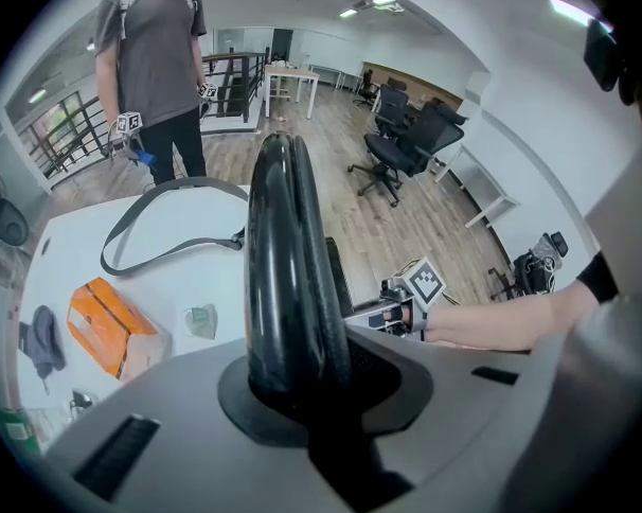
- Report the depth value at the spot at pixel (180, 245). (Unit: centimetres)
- 21.3 cm.
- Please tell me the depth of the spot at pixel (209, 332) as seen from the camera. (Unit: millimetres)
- 181 mm.
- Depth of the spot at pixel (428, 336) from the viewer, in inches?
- 9.2 in.
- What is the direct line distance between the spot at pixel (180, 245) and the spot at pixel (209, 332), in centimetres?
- 14.8 cm.
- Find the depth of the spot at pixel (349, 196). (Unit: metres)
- 1.472 m.
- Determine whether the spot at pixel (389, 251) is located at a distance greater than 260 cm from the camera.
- Nope.
